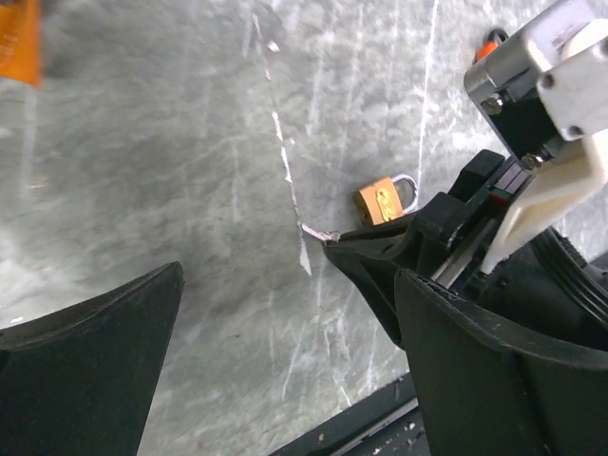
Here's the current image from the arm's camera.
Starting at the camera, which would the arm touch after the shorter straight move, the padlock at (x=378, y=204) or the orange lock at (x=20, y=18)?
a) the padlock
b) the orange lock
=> b
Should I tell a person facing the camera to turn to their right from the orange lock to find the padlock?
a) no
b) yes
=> a
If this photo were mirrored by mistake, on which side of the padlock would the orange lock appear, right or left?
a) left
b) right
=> b
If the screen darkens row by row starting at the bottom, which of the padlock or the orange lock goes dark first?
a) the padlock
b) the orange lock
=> a
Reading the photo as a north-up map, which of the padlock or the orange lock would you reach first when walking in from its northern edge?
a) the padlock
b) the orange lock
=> b
